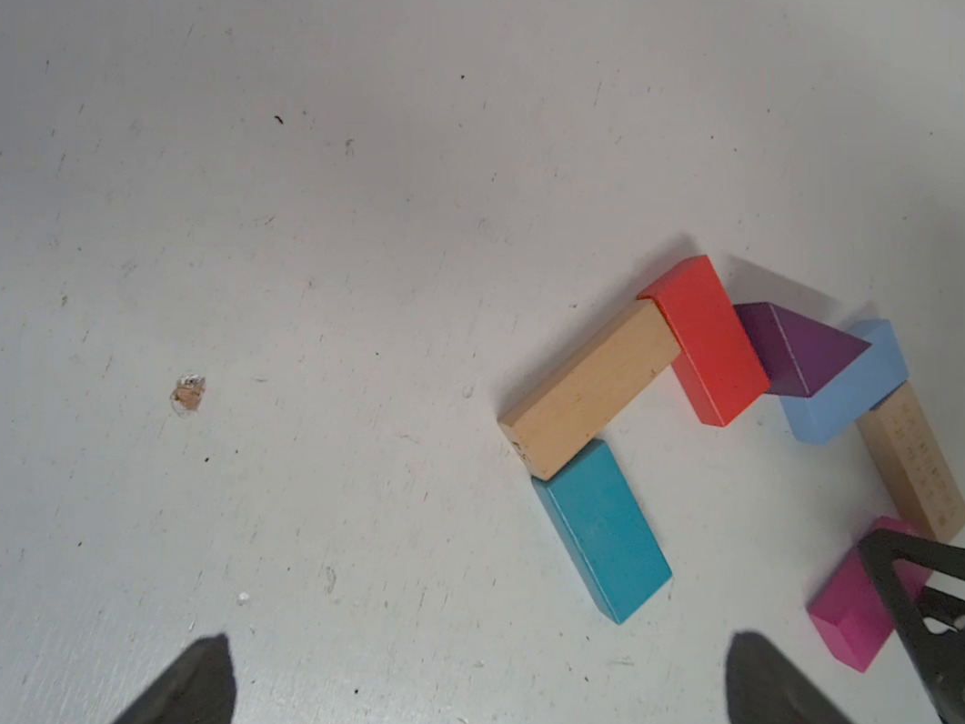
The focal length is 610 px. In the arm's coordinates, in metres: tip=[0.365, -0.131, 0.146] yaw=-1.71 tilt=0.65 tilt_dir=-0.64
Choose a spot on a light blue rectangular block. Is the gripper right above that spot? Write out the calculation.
Light blue rectangular block: at (845, 385)
Spot straight below the gripper: (311, 477)
Gap right in the image ≈ 0.231 m
Gap up in the image ≈ 0.026 m
Image right, in the arm's axes = (cos(yaw), sin(yaw)) = (cos(-1.71), sin(-1.71)) = (-0.139, -0.990)
Image up, in the arm's axes = (-sin(yaw), cos(yaw)) = (0.990, -0.139)
Move = gap right · image right + gap up · image up = 0.231 · (-0.139, -0.990) + 0.026 · (0.990, -0.139) = (-0.006, -0.232) m
Goal = tip + move = (0.365, -0.131) + (-0.006, -0.232) = (0.359, -0.363) m
Distance to move = √((-0.006)² + (-0.232)²) = 0.232 m
Lined up (within 0.02 m)? 0.232 ≥ 0.02, so no
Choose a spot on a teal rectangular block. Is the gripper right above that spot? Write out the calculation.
Teal rectangular block: at (606, 533)
Spot straight below the gripper: (311, 477)
Gap right in the image ≈ 0.108 m
Gap up in the image ≈ -0.023 m
Image right, in the arm's axes = (cos(yaw), sin(yaw)) = (cos(-1.71), sin(-1.71)) = (-0.139, -0.990)
Image up, in the arm's axes = (-sin(yaw), cos(yaw)) = (0.990, -0.139)
Move = gap right · image right + gap up · image up = 0.108 · (-0.139, -0.990) + (-0.023) · (0.990, -0.139) = (-0.038, -0.104) m
Goal = tip + move = (0.365, -0.131) + (-0.038, -0.104) = (0.327, -0.235) m
Distance to move = √((-0.038)² + (-0.104)²) = 0.111 m
Lined up (within 0.02 m)? 0.111 ≥ 0.02, so no
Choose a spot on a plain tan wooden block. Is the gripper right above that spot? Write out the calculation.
Plain tan wooden block: at (588, 389)
Spot straight below the gripper: (311, 477)
Gap right in the image ≈ 0.102 m
Gap up in the image ≈ 0.027 m
Image right, in the arm's axes = (cos(yaw), sin(yaw)) = (cos(-1.71), sin(-1.71)) = (-0.139, -0.990)
Image up, in the arm's axes = (-sin(yaw), cos(yaw)) = (0.990, -0.139)
Move = gap right · image right + gap up · image up = 0.102 · (-0.139, -0.990) + 0.027 · (0.990, -0.139) = (0.013, -0.105) m
Goal = tip + move = (0.365, -0.131) + (0.013, -0.105) = (0.378, -0.236) m
Distance to move = √(0.013² + (-0.105)²) = 0.106 m
Lined up (within 0.02 m)? 0.106 ≥ 0.02, so no
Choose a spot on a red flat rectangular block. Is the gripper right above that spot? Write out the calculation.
Red flat rectangular block: at (710, 342)
Spot straight below the gripper: (311, 477)
Gap right in the image ≈ 0.158 m
Gap up in the image ≈ 0.043 m
Image right, in the arm's axes = (cos(yaw), sin(yaw)) = (cos(-1.71), sin(-1.71)) = (-0.139, -0.990)
Image up, in the arm's axes = (-sin(yaw), cos(yaw)) = (0.990, -0.139)
Move = gap right · image right + gap up · image up = 0.158 · (-0.139, -0.990) + 0.043 · (0.990, -0.139) = (0.021, -0.162) m
Goal = tip + move = (0.365, -0.131) + (0.021, -0.162) = (0.386, -0.293) m
Distance to move = √(0.021² + (-0.162)²) = 0.163 m
Lined up (within 0.02 m)? 0.163 ≥ 0.02, so no
